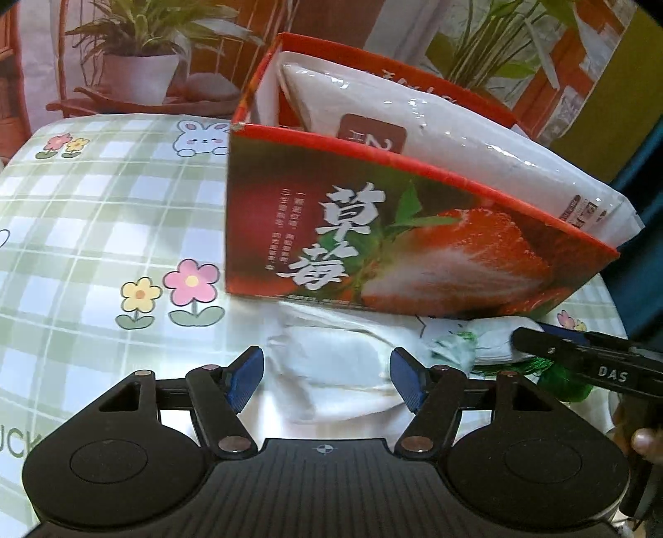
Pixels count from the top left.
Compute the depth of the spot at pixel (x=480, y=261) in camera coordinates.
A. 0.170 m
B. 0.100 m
A
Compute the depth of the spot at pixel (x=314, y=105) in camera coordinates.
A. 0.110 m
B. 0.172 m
A
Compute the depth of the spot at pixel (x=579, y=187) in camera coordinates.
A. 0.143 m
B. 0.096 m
A
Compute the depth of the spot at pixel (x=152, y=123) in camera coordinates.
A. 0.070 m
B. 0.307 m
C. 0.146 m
B
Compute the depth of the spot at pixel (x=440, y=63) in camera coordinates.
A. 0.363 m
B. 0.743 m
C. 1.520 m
A
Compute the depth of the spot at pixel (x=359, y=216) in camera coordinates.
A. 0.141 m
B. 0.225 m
A
